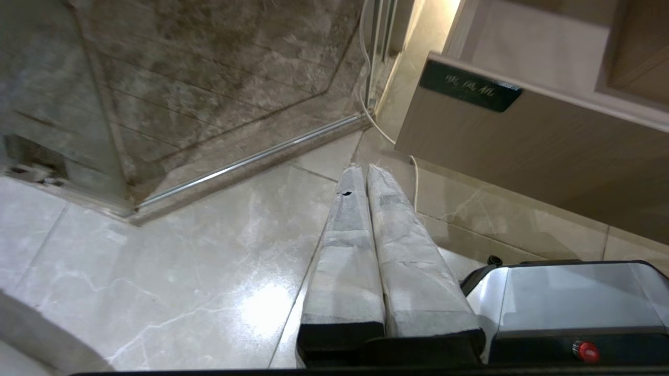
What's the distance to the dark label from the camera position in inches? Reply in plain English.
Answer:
Roughly 13.7 in from the viewpoint.
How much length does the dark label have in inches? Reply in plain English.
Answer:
Somewhere around 3.9 in.
